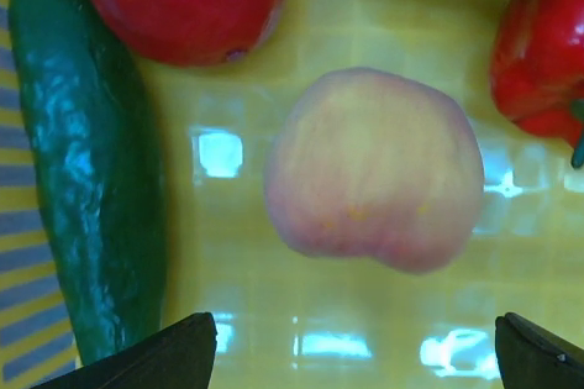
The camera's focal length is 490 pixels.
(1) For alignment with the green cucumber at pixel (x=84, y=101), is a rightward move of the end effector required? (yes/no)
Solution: no
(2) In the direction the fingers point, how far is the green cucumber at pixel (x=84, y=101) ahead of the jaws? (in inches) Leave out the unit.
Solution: 3.1
